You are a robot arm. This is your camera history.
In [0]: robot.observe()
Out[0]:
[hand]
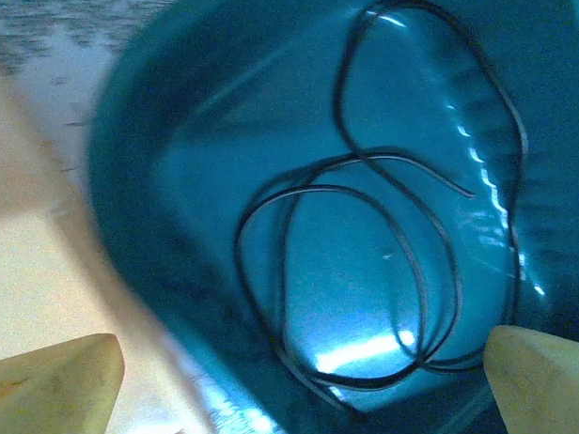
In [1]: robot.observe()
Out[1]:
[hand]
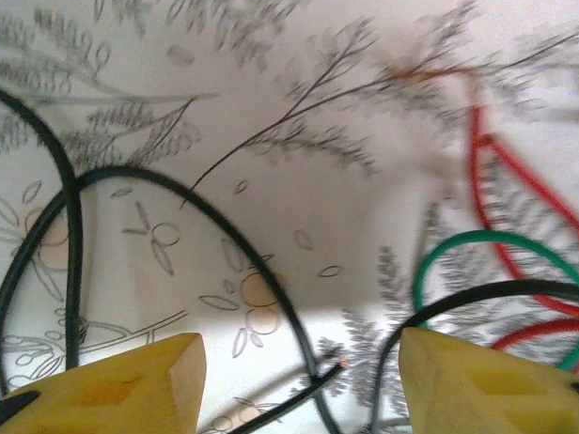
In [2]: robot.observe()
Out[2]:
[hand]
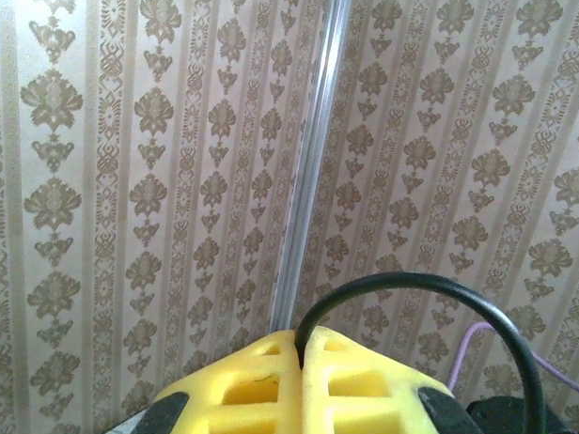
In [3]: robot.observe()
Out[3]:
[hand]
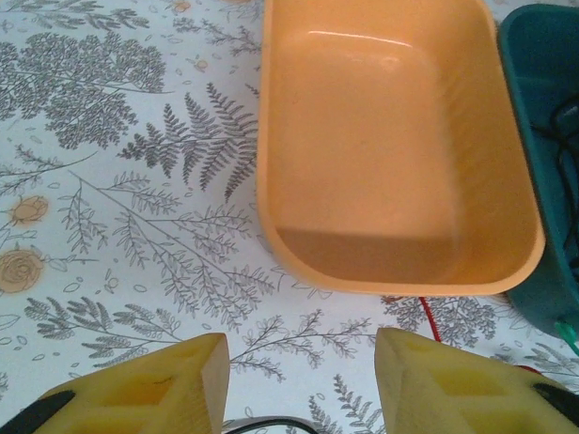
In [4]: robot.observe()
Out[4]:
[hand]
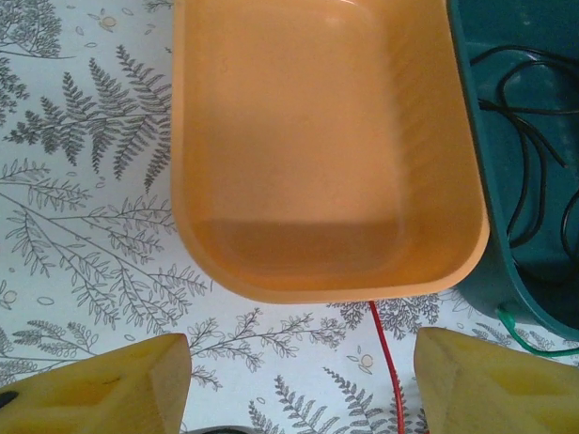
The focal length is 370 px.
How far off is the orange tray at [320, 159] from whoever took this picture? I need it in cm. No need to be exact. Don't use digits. Twenty-five centimetres.
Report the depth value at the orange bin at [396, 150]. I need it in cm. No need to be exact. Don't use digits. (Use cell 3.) Twenty-eight centimetres.
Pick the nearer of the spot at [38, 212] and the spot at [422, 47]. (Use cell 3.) The spot at [38, 212].
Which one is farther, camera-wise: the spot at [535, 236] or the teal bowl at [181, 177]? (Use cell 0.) The spot at [535, 236].
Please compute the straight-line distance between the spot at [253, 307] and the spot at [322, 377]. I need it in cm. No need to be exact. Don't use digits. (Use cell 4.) Six centimetres.
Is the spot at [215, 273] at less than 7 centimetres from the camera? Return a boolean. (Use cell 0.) False
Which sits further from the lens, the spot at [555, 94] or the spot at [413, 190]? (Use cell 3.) The spot at [555, 94].
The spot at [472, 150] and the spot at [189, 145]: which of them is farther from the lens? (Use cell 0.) The spot at [472, 150].
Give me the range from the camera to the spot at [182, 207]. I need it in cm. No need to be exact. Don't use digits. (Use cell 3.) Twenty-five centimetres.
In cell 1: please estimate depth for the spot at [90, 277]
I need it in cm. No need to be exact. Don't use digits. Ten centimetres.
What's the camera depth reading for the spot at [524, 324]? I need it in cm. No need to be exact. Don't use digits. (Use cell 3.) Twenty-five centimetres.
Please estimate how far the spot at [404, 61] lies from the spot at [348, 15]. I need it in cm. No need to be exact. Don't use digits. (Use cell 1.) Two centimetres.
